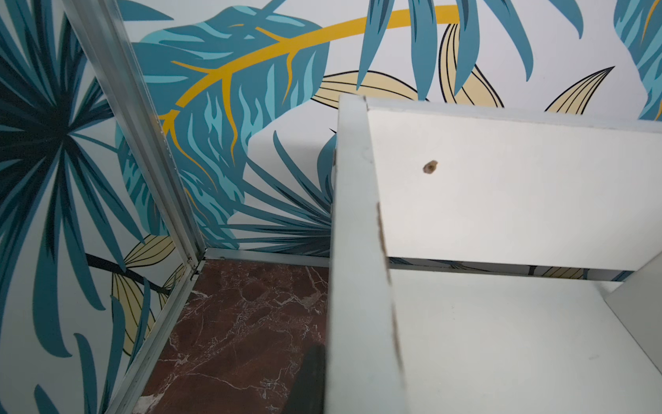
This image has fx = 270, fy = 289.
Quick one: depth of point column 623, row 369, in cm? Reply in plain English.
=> The estimated depth of point column 623, row 369 from the camera is 14.7 centimeters.
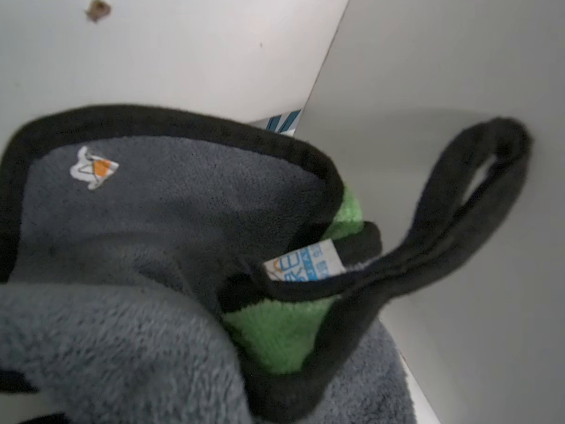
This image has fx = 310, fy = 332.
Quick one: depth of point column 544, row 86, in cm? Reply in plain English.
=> The estimated depth of point column 544, row 86 from the camera is 8.2 centimeters.
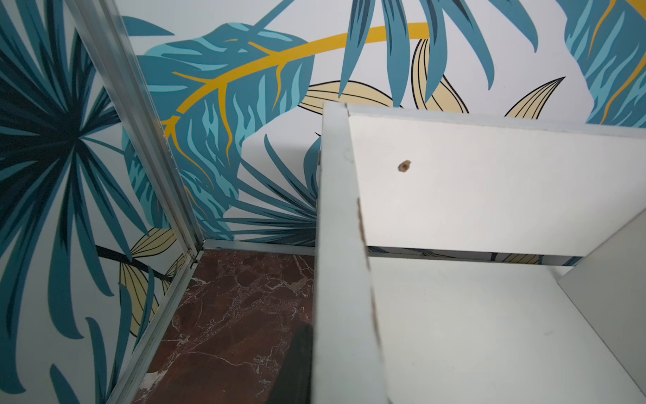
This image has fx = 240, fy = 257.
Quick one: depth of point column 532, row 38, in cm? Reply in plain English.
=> The estimated depth of point column 532, row 38 from the camera is 28.4 centimeters.
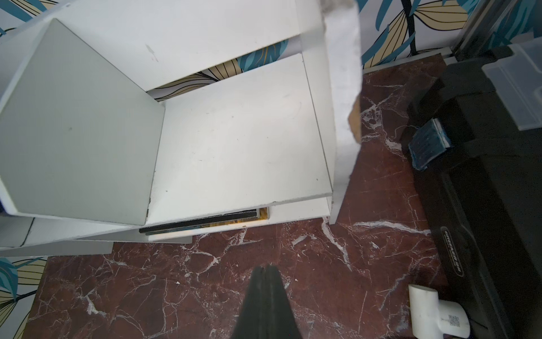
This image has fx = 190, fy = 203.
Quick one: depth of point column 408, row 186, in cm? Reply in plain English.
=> The estimated depth of point column 408, row 186 from the camera is 35.7 centimeters.
